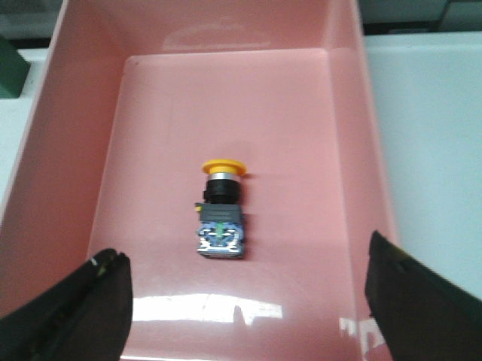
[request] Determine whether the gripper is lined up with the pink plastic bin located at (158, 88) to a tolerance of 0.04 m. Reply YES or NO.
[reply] NO
